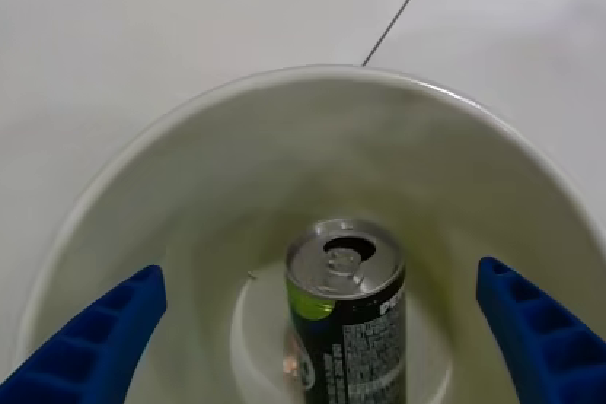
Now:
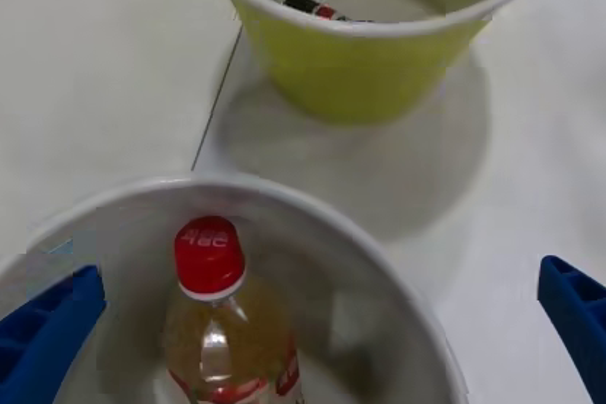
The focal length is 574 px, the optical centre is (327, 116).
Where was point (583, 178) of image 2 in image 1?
out of view
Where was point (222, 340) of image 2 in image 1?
out of view
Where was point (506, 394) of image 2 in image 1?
out of view
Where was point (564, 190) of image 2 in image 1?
out of view
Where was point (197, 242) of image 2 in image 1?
out of view
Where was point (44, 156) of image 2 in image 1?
out of view
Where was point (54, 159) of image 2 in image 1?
out of view
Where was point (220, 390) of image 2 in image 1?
out of view
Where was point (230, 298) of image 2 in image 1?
out of view
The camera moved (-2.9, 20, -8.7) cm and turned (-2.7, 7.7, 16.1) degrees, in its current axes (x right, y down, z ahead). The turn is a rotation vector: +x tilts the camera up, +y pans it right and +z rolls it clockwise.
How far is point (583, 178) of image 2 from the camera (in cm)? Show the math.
Match in image 1: out of view, so can't triangulate
Depth by eye ≈ 45.6 cm
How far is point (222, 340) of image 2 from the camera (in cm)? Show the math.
Match in image 1: out of view, so can't triangulate
Depth by eye ≈ 27.8 cm
